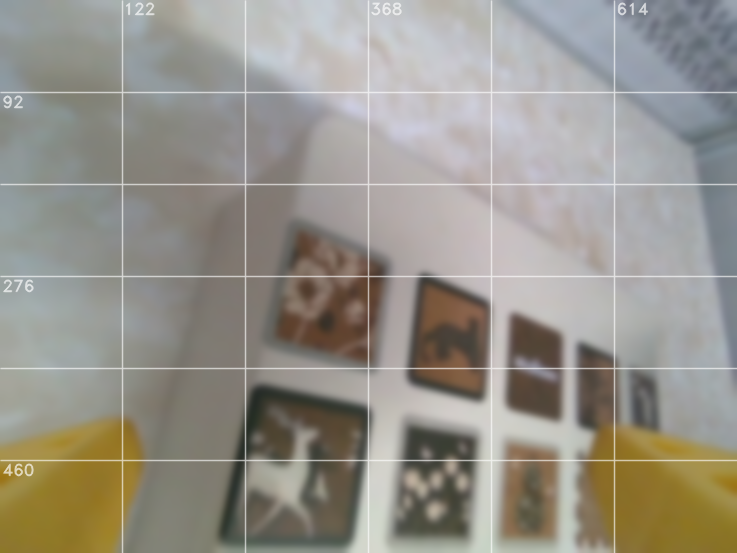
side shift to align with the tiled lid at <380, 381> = right by 0.5 centimetres
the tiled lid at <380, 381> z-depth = 14.1 centimetres
